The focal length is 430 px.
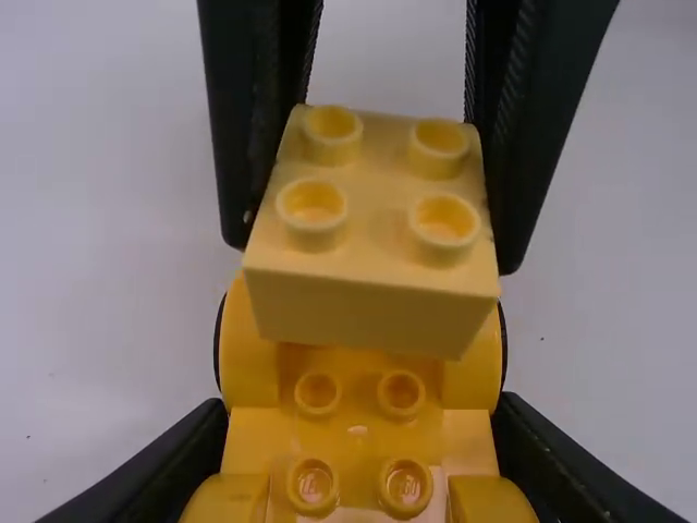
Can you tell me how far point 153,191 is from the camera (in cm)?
15.0

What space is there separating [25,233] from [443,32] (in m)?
0.221

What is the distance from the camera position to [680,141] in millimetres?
182

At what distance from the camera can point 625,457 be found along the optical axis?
101 millimetres

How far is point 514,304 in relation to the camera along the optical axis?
12.7 centimetres

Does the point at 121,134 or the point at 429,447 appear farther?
the point at 121,134

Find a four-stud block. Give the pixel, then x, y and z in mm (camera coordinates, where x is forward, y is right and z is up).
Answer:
(376,218), at (57, 2, 6)

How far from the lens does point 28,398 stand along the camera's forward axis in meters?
0.104

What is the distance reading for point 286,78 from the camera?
0.245 ft

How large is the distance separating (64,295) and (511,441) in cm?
12.4

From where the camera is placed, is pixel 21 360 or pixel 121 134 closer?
pixel 21 360

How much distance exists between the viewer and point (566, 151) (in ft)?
0.570

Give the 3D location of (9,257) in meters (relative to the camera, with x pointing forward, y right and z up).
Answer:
(0.130, -0.108, 0.002)

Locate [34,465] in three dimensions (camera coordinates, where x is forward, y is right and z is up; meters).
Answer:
(0.095, -0.073, -0.045)

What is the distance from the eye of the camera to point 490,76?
0.253ft

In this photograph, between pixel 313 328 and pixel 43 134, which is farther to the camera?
pixel 43 134

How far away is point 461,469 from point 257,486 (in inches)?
1.34
